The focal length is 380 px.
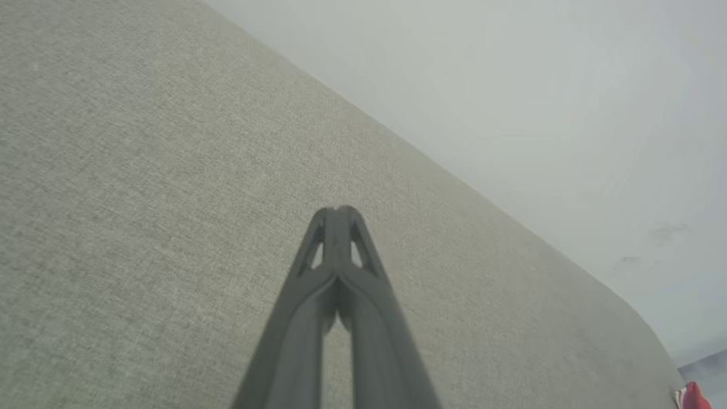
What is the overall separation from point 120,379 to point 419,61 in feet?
1.89

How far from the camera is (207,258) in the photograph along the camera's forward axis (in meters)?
0.20

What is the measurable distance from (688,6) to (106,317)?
0.77 metres

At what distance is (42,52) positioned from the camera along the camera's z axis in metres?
0.22

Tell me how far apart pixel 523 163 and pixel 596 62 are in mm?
201

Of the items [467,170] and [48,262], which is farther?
[467,170]

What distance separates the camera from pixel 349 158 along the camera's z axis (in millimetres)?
358

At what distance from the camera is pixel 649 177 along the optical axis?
2.313 feet

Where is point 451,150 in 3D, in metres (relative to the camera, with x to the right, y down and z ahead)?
(0.159, -0.101, 0.697)

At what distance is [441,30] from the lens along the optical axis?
57.5 centimetres

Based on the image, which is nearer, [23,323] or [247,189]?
[23,323]

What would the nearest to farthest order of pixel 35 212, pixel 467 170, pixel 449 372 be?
pixel 35 212 < pixel 449 372 < pixel 467 170

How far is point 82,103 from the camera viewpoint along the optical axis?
0.21 metres

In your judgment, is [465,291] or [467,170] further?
[467,170]

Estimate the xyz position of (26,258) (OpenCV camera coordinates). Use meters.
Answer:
(-0.141, 0.023, 0.151)

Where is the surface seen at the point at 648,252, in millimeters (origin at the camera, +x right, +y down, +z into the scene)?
(602, 102, 810)

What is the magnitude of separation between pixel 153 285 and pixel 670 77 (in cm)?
76.3

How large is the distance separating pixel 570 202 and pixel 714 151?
25.1 centimetres

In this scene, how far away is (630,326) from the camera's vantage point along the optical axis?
541 millimetres

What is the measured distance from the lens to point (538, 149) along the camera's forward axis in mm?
686

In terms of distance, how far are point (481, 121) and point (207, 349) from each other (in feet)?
1.96

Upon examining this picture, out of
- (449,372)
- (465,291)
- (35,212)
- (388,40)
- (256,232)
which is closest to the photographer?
(35,212)

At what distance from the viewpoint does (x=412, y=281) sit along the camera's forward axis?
0.970 ft
